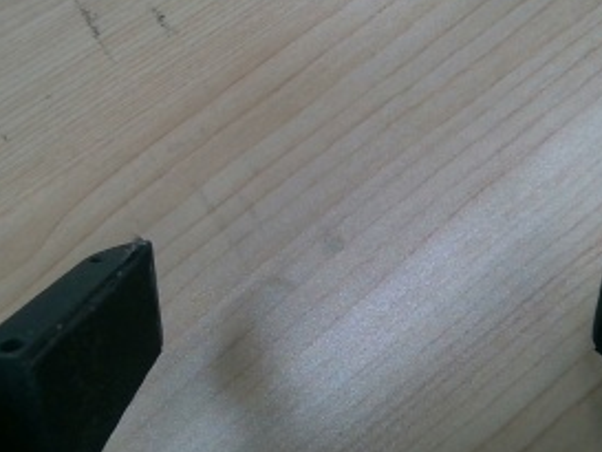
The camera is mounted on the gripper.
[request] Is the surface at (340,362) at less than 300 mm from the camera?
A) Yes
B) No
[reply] A
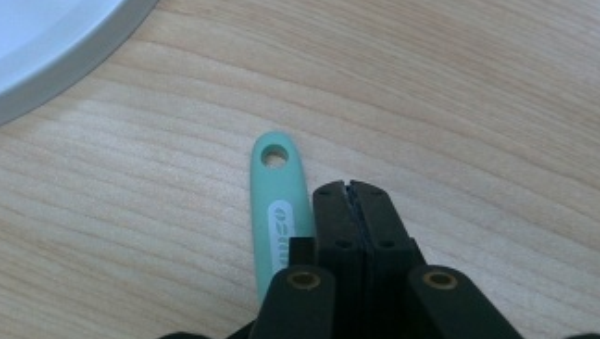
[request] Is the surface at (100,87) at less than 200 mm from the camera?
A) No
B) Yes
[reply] B
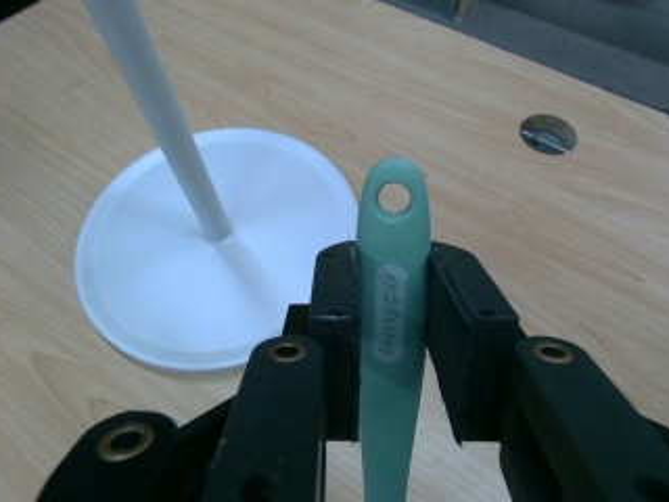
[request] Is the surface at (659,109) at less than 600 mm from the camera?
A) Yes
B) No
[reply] B
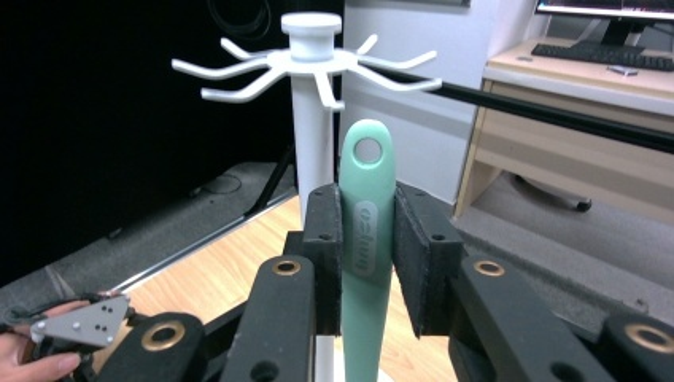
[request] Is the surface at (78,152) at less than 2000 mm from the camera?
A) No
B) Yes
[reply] B
